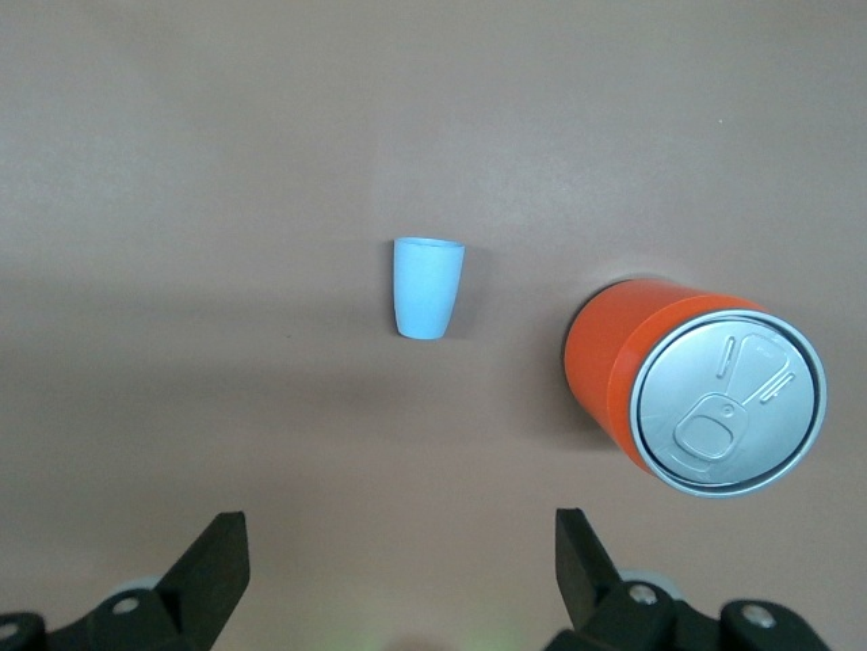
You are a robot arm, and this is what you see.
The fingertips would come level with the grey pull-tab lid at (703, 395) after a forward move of 265 mm.
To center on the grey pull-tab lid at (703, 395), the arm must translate right.
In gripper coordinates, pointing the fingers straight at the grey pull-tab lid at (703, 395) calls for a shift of 234 mm to the right and 27 mm down.
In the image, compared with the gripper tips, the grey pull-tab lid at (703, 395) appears higher.
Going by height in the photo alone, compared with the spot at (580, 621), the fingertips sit higher.
